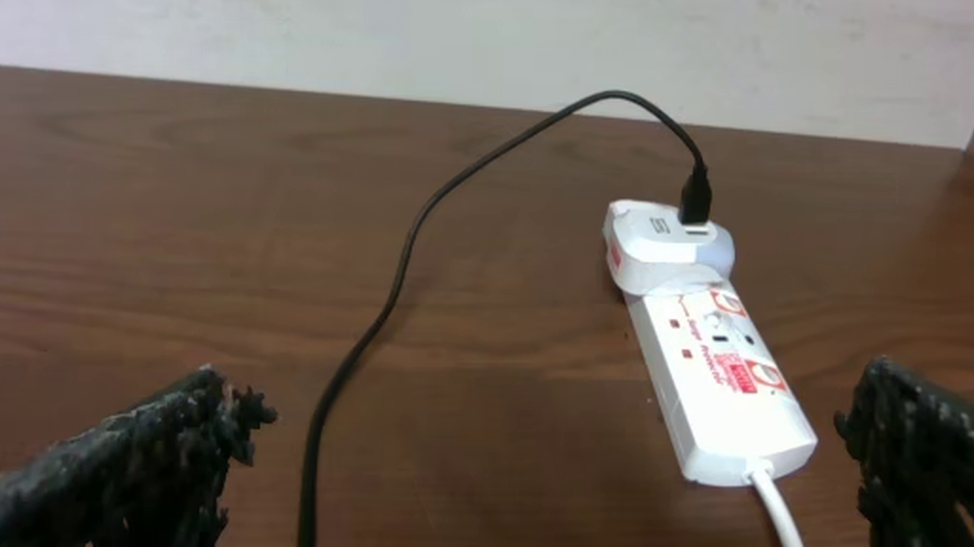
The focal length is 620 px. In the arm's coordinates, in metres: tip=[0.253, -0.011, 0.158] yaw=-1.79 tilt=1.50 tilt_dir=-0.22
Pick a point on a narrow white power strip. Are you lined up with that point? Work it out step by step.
Narrow white power strip: at (743, 433)
Where the gripper would land, going straight down: below the image
Gap right in the image ≈ 0.111 m
Gap up in the image ≈ 0.127 m
Image right, in the arm's axes = (cos(yaw), sin(yaw)) = (cos(-1.79), sin(-1.79)) = (-0.217, -0.976)
Image up, in the arm's axes = (-sin(yaw), cos(yaw)) = (0.976, -0.217)
Move = gap right · image right + gap up · image up = 0.111 · (-0.217, -0.976) + 0.127 · (0.976, -0.217) = (0.100, -0.136) m
Target = tip + move = (0.253, -0.011) + (0.100, -0.136) = (0.353, -0.147) m
Distance to move = √(0.100² + (-0.136)²) = 0.169 m
Lined up (within 0.02 m)? 0.169 ≥ 0.02, so no
